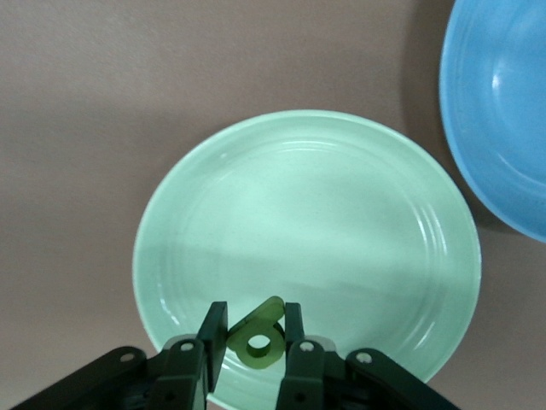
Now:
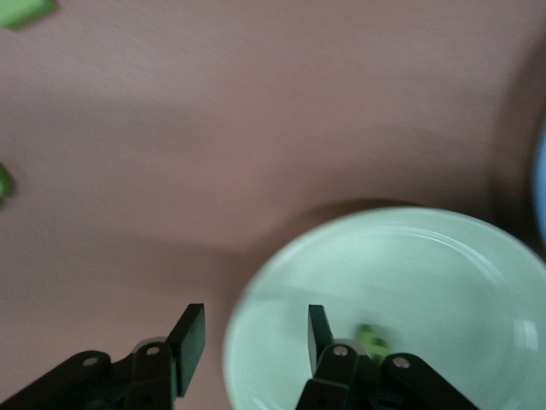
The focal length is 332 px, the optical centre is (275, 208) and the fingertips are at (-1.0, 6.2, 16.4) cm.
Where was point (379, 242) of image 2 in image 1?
[292, 161]
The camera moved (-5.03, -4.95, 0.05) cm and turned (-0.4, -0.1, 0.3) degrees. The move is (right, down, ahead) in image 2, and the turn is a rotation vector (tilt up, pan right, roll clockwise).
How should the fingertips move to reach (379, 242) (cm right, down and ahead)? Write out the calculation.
Match in image 1: (292, 161)
Lens distortion: small
With the camera's turn undone = (292, 161) rotated by (0.4, 0.1, -0.3) degrees = (292, 159)
Parallax in x = 292 - 379 = -87 px
Pixels from centre = 292 - 275 = 17 px
Depth = (focal length * move right - pixels from centre * move ahead) / parallax = (332 * (-5.03) - 17 * 0.05) / (-87) = (-1669.96 - 0.85) / (-87) = -1670.81 / (-87) = 19.2 cm
Right of the camera = (x - centre x) * depth / focal length = (379 - 275) * 19.2 / 332 = 6.0 cm
Down from the camera = (y - centre y) * depth / focal length = (242 - 208) * 19.2 / 332 = 2.0 cm
From the fingertips = (right, down, depth) - fingertips = (6.0, 2.0, 19.2) - (-1.0, 6.2, 16.4) = (7.0, -4.2, 2.8) cm
Between the fingers? no
